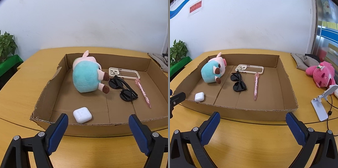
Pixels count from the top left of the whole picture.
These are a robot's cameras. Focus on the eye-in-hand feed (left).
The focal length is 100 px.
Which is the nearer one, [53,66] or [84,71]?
[84,71]

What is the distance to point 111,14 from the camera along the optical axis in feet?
2.028

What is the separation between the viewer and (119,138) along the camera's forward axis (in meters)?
0.197

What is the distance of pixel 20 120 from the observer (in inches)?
9.66

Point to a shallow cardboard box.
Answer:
(60,73)

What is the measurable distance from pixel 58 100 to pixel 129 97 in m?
0.233

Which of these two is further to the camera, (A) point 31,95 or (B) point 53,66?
(B) point 53,66

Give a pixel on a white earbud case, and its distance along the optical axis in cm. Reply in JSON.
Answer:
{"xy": [82, 115], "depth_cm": 22.9}

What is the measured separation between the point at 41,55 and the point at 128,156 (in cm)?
81.3

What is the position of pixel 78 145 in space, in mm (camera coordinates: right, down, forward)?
(-19, 144, 192)

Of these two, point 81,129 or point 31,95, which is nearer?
point 81,129

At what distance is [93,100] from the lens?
29.5cm

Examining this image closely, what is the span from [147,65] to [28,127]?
0.580 m

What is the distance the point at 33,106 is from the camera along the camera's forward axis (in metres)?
0.294

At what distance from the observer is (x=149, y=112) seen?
23.8 cm

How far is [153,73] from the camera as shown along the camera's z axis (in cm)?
37.0

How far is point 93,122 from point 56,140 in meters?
0.174

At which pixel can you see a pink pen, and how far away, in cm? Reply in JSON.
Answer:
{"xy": [143, 92], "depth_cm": 29.7}

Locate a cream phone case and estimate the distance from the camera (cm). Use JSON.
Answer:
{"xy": [124, 73], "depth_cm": 42.1}

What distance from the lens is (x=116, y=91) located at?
327mm

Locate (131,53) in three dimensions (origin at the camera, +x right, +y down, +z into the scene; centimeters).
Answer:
(39.5, -27.0, 70.8)
